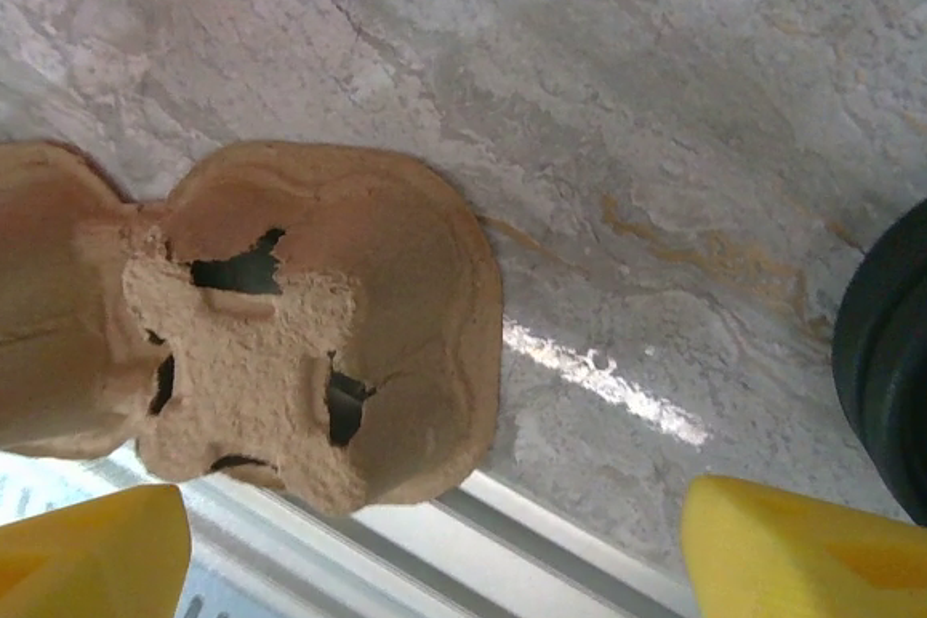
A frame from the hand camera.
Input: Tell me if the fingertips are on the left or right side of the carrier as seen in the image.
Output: right
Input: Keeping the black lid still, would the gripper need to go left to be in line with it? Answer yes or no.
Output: no
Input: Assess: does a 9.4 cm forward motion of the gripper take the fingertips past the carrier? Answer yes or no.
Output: yes
